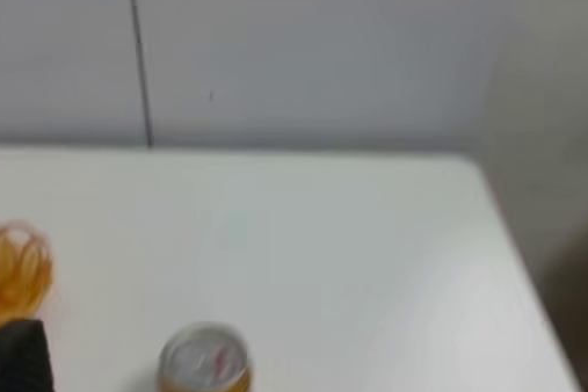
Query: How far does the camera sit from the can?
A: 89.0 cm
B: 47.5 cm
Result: B
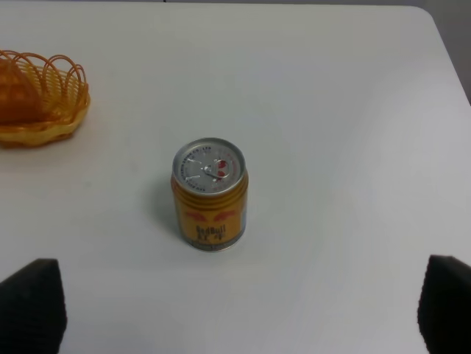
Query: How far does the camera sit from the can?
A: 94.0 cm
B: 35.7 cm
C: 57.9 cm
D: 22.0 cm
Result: B
